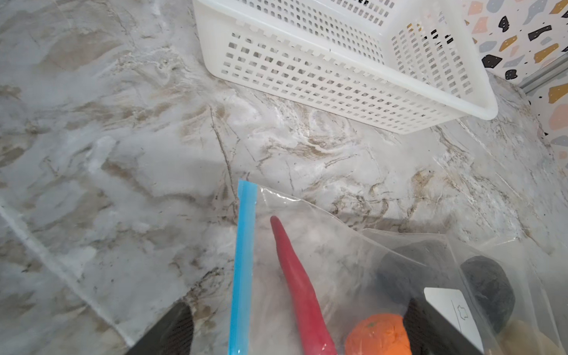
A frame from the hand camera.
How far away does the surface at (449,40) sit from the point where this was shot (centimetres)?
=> Roughly 33.4 centimetres from the viewpoint.
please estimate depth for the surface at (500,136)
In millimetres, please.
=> That's 489 millimetres.
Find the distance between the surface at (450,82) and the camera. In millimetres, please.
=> Around 319 millimetres.
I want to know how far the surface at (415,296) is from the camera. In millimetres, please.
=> 234 millimetres.
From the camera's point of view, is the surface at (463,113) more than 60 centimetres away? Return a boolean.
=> false
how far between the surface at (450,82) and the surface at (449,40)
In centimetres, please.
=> I'd say 6.2 centimetres.
